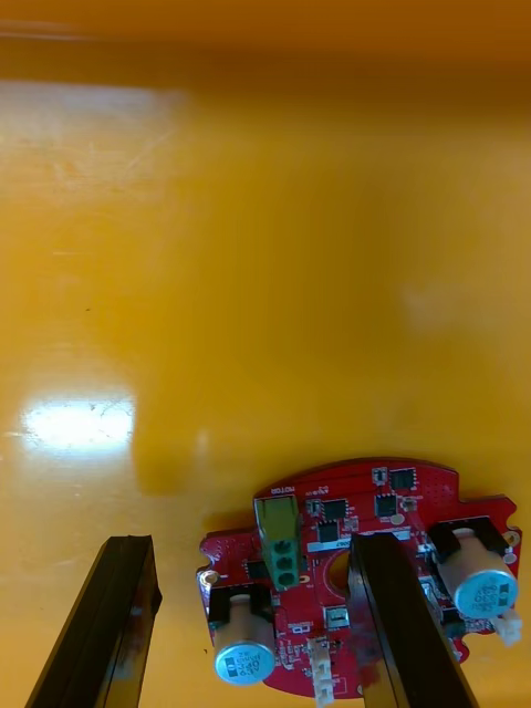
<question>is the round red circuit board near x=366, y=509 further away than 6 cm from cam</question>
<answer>yes</answer>
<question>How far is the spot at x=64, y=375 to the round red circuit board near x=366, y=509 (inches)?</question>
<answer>3.3 in</answer>
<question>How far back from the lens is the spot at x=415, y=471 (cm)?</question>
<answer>11.3 cm</answer>
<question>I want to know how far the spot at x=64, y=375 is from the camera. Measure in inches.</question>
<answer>3.8 in</answer>
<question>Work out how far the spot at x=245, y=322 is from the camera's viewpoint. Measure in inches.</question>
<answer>3.6 in</answer>
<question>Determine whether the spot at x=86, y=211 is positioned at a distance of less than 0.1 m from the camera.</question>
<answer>yes</answer>
